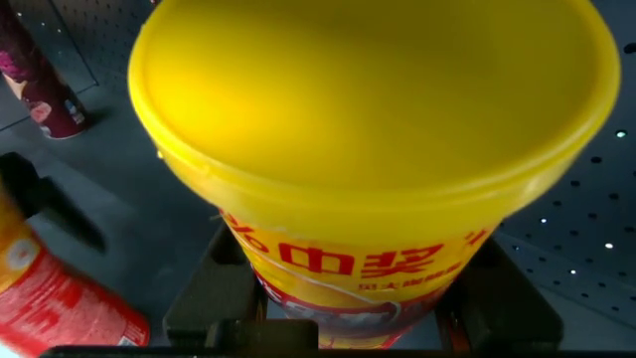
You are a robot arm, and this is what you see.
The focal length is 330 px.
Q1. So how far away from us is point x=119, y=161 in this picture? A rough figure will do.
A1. 45 centimeters

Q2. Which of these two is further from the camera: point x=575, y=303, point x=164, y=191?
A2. point x=164, y=191

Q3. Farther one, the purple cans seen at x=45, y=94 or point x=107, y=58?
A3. point x=107, y=58

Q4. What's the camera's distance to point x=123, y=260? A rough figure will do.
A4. 34 centimeters

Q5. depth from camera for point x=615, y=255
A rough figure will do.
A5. 27 centimeters

